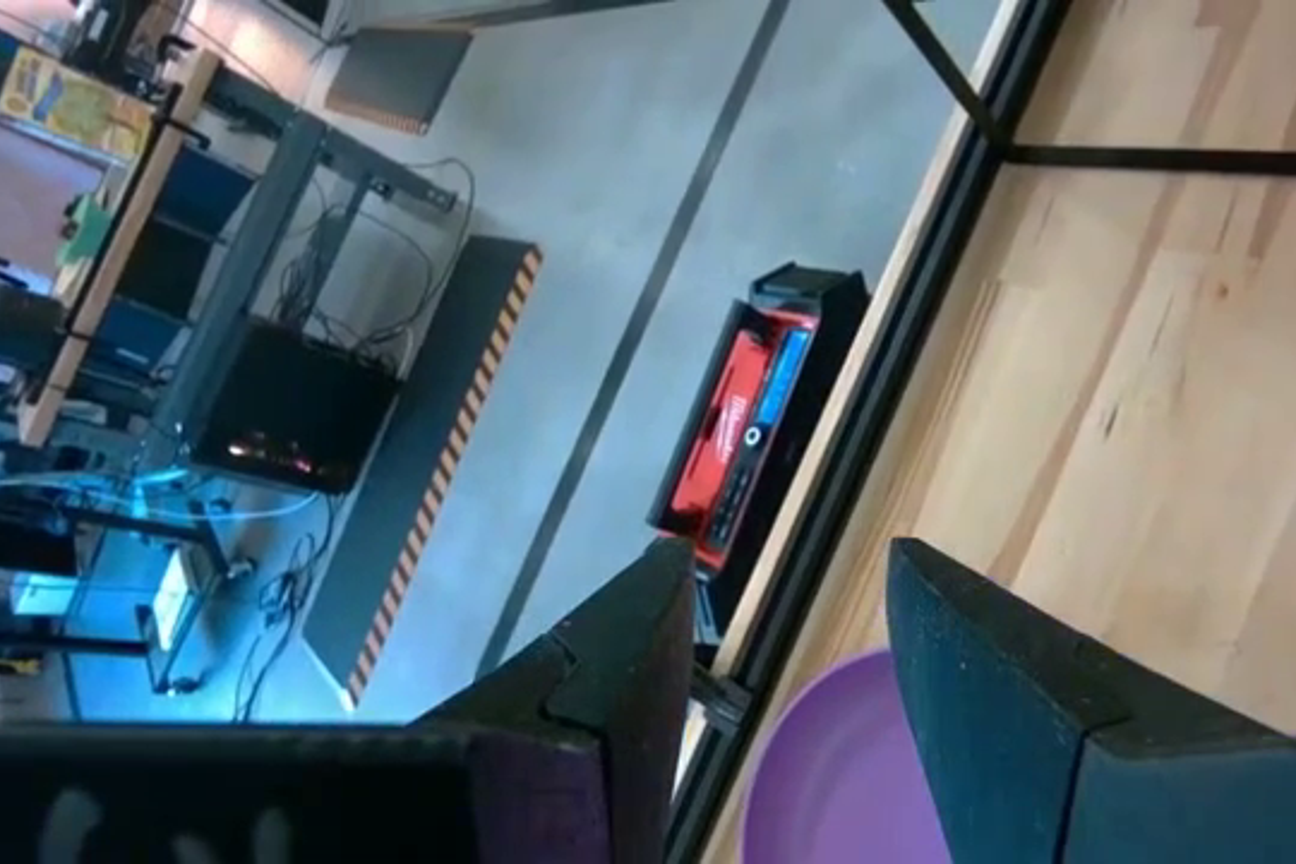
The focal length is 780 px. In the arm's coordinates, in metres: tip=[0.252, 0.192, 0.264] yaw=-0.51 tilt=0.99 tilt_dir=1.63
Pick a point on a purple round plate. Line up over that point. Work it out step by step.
Purple round plate: pixel (838, 802)
Going straight down, the gripper lands at: (1206, 717)
Gap right in the picture ~ -0.166 m
Gap up in the picture ~ -0.030 m
Picture right, in the arm's axes = (cos(yaw), sin(yaw)) = (cos(-0.51), sin(-0.51)) = (0.873, -0.488)
Picture up, in the arm's axes = (-sin(yaw), cos(yaw)) = (0.488, 0.873)
Move = gap right * picture right + gap up * picture up = -0.166 * (0.873, -0.488) + (-0.030) * (0.488, 0.873) = (-0.160, 0.055) m
New position = tip + move = (0.252, 0.192) + (-0.160, 0.055) = (0.092, 0.247) m
Distance to move = sqrt((-0.160)**2 + 0.055**2) = 0.169 m
Lined up before moving (within 0.02 m)? 0.169 >= 0.02, so no
